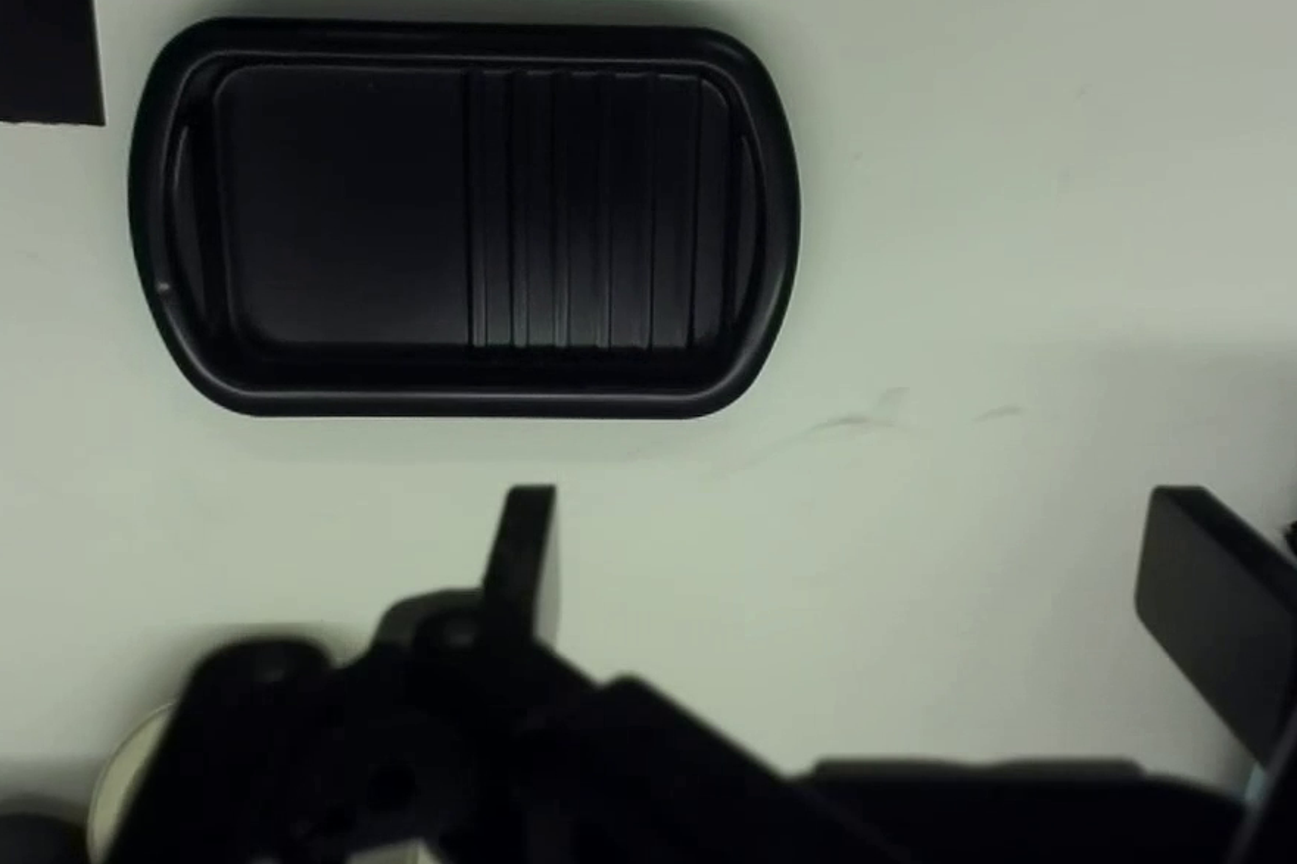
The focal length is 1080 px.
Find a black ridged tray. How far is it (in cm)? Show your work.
Location: (465, 211)
Opposite edges: (130, 217), (798, 220)
Size in pixels = sqrt((798 - 130)**2 + (220 - 217)**2) = 668 px
Physical size ~ 26.1 cm
Distance = focal length * physical size / size in pixels = 1080 * 26.1 / 668 = 42.2 cm
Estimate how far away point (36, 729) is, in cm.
50.5
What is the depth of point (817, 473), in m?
0.48
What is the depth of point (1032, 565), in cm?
49.2
